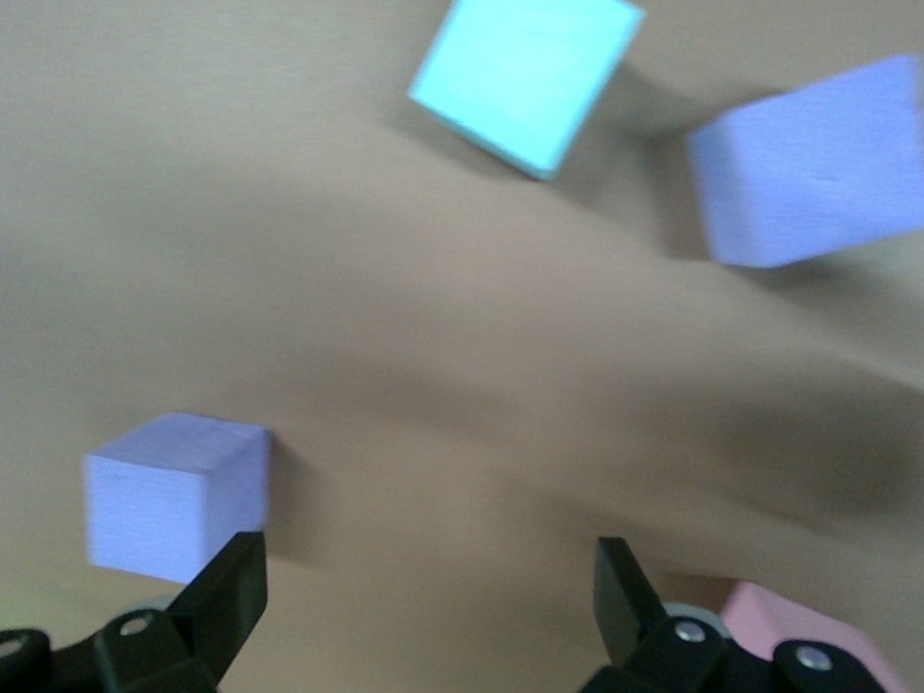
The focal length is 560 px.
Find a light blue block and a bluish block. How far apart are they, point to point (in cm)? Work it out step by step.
Light blue block: pixel (514, 72), depth ≈ 19.9 cm
Bluish block: pixel (810, 172), depth ≈ 19.1 cm
Gap across the image ≈ 10.8 cm
Depth gap = 19.9 - 19.1 = 0.8 cm
Distance = sqrt(gap across the image^2 + depth gap^2) = sqrt(10.8^2 + 0.8^2) = 10.8 cm
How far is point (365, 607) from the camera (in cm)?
32.6
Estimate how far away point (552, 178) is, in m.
0.262
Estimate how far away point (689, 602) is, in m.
0.298
